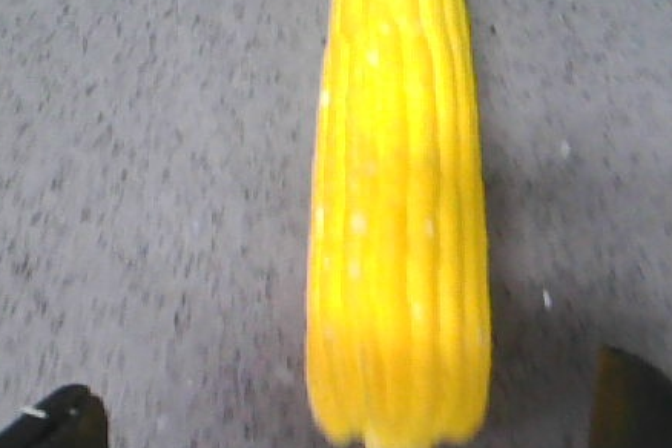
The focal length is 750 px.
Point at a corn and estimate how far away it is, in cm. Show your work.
Location: (398, 249)
Edge pixels: (313, 171), (480, 171)
Size in pixels = 480 - 313 = 167 px
Actual size ≈ 4.8 cm
Distance from the camera = focal length × actual size / size in pixels = 750 × 4.8 / 167 = 21.6 cm
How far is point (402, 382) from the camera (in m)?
0.192
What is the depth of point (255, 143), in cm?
25.2
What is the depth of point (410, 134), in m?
0.207
